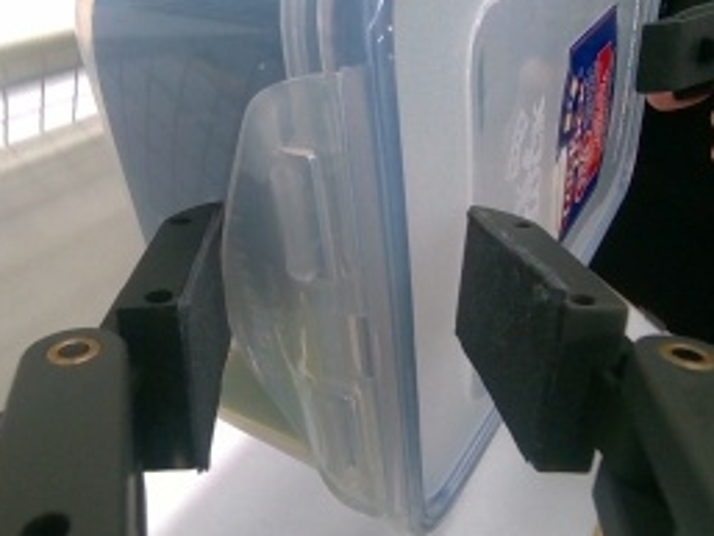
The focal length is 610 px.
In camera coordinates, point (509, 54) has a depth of 0.149 m.
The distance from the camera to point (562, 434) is 0.087 m.
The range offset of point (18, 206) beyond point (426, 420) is 0.197 m.
